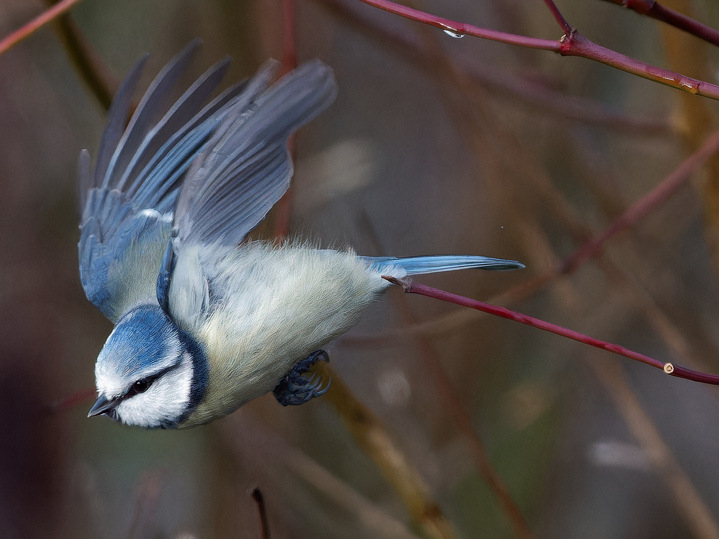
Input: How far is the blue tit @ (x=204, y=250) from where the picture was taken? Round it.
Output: I'd say 28 centimeters.
